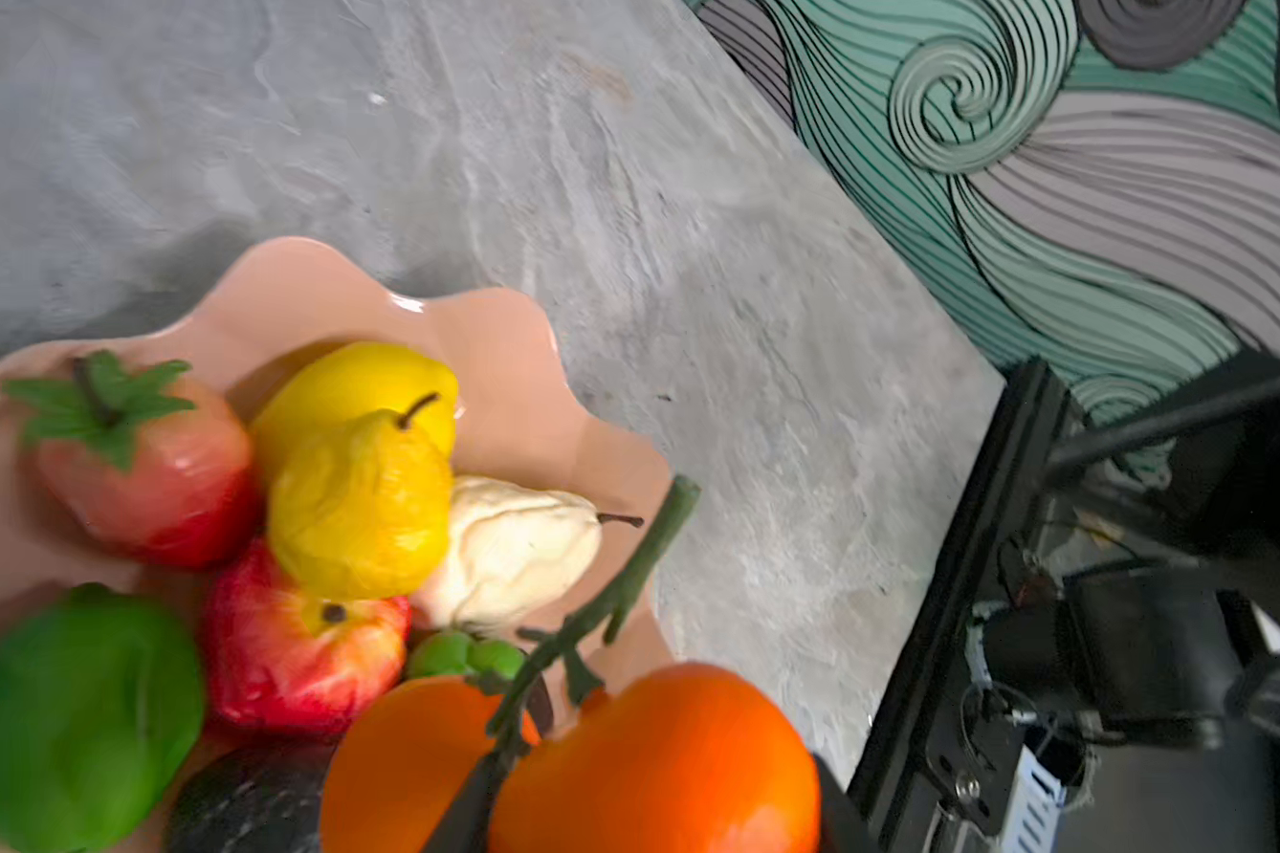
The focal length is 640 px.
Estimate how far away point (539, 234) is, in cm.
39.9
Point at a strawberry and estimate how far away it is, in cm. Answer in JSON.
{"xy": [139, 441], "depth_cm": 18.5}
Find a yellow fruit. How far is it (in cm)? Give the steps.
Position in the image: (356, 529)
Endpoints: (346, 425), (374, 598)
Size in the image = √((374 - 346)² + (598 - 425)²) = 175 px
Real size ≈ 5.0 cm
Distance from the camera = focal length × real size / size in the image = 640 × 5.0 / 175 = 18.3 cm
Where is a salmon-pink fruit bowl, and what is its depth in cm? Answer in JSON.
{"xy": [292, 302], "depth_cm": 25.6}
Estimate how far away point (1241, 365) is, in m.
0.204
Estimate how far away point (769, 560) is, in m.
0.391
